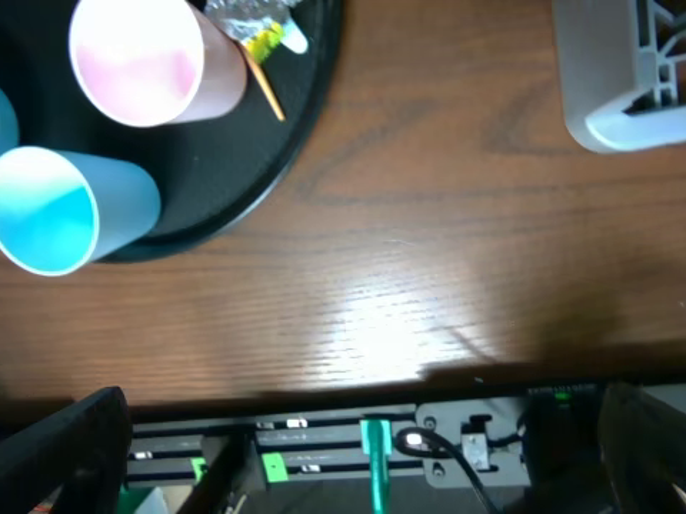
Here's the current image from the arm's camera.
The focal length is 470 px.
<question>Find the depth of the point at (157, 236).</question>
<answer>around 36.1 centimetres</answer>
<question>From where this photo was taken, how far away is the point at (185, 144)?</question>
<answer>around 34.2 centimetres</answer>
<question>I'd like the distance from the camera to the point at (75, 323).</question>
<answer>around 40.1 centimetres</answer>
<question>distance from camera to the point at (408, 42)?</question>
<answer>around 30.1 centimetres</answer>
<question>Which sits in front relative to the camera, the point at (162, 441) or the point at (476, 334)?</question>
<answer>the point at (476, 334)</answer>
<question>Camera-to-point at (376, 326) range?</question>
<answer>around 34.8 centimetres</answer>
<question>For the log: distance between the point at (157, 236) and the point at (185, 144)?</question>
<answer>around 7.4 centimetres</answer>
